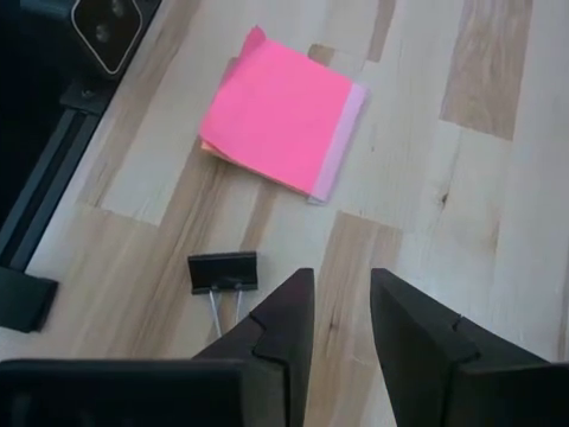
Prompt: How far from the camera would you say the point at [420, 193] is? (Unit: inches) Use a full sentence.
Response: The z-distance from the camera to the point at [420, 193] is 8.4 in.

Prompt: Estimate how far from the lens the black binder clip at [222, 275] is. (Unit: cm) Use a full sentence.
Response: In camera coordinates, the black binder clip at [222, 275] has a depth of 19.0 cm.

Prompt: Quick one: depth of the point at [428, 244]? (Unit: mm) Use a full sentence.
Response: The depth of the point at [428, 244] is 204 mm.

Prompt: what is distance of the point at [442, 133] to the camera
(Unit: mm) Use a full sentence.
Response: From the viewpoint of this photo, the point at [442, 133] is 224 mm away.

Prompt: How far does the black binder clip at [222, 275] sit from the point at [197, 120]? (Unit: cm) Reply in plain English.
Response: Straight-line distance, the point at [197, 120] to the black binder clip at [222, 275]: 9.2 cm.

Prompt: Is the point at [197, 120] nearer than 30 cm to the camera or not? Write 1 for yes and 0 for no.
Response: 1

